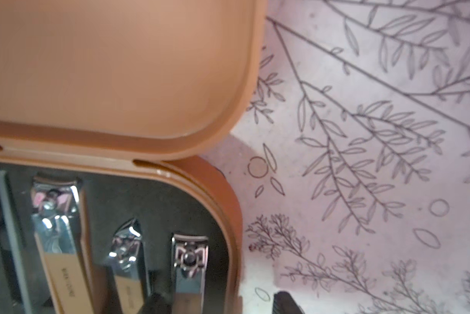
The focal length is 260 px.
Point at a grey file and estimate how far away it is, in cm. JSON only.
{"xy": [21, 276], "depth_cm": 10.1}
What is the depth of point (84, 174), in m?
0.086
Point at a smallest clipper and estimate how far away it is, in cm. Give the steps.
Location: (188, 285)
Edges: (174, 295), (204, 295)
Apparent size = 204 - 174 = 30 px
Physical size ≈ 1.1 cm
Depth = focal length · physical size / apparent size = 260 · 1.1 / 30 = 9.5 cm
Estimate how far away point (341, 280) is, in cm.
10.1
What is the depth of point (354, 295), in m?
0.103
